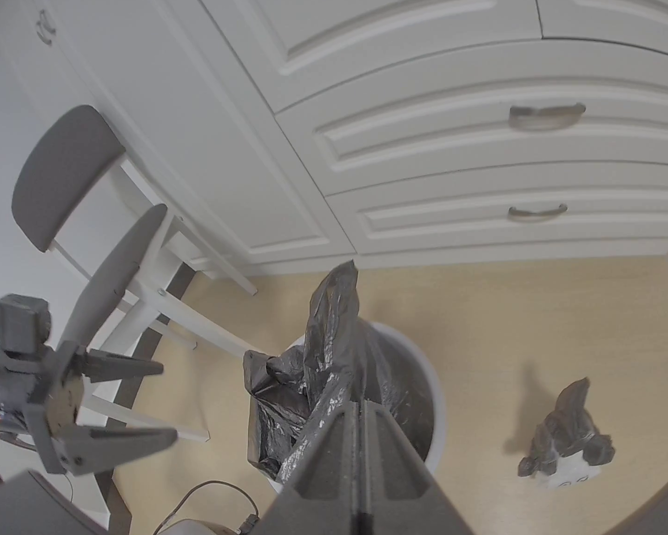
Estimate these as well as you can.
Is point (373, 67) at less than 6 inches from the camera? no
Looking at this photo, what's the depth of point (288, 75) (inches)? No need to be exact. 12 inches
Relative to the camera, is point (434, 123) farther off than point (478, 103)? yes
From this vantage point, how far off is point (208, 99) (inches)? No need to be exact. 14 inches
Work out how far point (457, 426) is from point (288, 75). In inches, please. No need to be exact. 25 inches
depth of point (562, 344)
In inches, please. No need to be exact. 13 inches
